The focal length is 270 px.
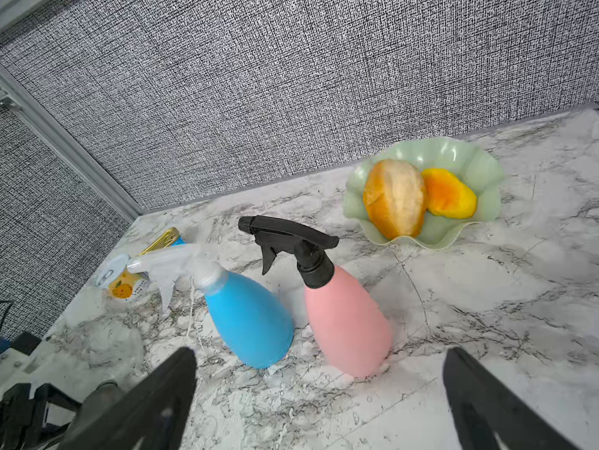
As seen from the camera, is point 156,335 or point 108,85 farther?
point 108,85

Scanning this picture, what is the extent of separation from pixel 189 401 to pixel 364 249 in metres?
0.368

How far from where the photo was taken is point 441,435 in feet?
0.826

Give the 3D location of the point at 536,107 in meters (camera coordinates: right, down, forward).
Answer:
(0.453, -0.208, 0.461)

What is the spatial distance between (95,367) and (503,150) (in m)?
0.807

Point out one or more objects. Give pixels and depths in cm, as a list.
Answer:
- black nozzle (292,242): 24.2 cm
- pink bottle (346,324): 26.8 cm
- white nozzle (174,266): 29.2 cm
- blue bottle (248,320): 32.4 cm

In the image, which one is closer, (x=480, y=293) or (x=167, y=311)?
(x=480, y=293)

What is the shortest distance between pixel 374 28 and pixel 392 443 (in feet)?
1.766

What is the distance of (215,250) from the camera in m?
0.599

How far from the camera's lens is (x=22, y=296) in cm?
65.7

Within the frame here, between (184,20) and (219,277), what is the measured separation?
457 mm

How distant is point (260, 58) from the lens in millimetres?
508

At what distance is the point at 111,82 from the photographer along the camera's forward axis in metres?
0.609

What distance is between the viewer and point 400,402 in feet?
0.925

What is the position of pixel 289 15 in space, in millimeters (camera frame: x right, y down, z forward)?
(-15, -334, 447)

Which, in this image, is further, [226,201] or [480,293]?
[226,201]

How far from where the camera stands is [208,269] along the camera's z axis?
0.979ft

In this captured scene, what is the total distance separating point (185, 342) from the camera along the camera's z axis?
1.525ft
